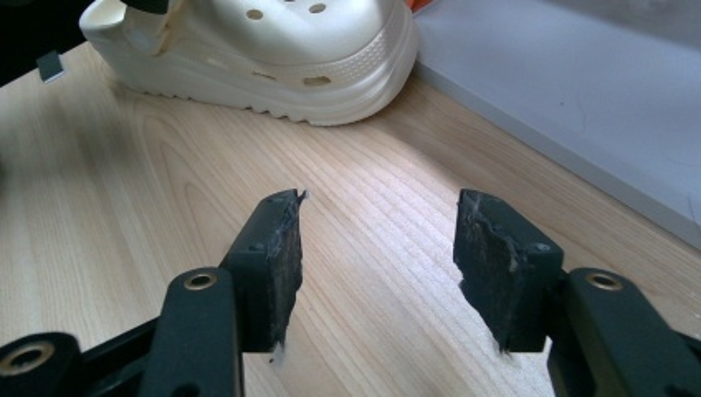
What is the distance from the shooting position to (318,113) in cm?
22.2

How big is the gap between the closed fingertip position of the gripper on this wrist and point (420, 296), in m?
0.06

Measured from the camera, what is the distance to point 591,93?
19.0cm

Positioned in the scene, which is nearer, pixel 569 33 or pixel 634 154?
pixel 634 154

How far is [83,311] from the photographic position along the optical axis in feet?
0.62

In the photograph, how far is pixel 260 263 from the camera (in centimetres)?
7.1

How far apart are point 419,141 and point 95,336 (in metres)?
0.20

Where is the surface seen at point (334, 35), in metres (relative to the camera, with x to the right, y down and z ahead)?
(-0.008, -0.082, 0.182)

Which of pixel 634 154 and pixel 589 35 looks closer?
pixel 634 154

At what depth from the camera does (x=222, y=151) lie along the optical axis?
0.773 ft

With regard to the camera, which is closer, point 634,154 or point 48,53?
point 634,154

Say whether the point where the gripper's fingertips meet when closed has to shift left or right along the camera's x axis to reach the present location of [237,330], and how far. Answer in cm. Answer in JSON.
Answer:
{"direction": "left", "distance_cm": 2.8}

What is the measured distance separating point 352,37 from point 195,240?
13.8 centimetres

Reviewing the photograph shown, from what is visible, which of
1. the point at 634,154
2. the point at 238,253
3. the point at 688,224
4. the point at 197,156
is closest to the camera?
the point at 238,253

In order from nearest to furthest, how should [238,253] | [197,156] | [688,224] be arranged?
[238,253] → [688,224] → [197,156]

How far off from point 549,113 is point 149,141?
0.26 meters

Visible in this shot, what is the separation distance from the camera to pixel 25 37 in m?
0.35

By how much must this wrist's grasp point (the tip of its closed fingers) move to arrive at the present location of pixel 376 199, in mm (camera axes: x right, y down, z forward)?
(5, -6, 79)

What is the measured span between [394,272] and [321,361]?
0.05 m

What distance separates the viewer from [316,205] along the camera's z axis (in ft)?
0.65

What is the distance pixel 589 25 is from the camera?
0.22m

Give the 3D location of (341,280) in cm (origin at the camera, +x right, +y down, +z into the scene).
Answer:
(-0.4, 3.9, 17.1)

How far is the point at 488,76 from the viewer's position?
21.3 centimetres

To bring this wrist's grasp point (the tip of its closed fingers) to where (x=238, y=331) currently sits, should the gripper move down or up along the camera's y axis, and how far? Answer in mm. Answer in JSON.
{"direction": "down", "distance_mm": 17}

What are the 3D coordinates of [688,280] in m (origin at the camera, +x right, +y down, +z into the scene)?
(0.135, 0.033, 0.142)

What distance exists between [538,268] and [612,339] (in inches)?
0.72

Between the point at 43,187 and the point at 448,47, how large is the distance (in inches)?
11.70
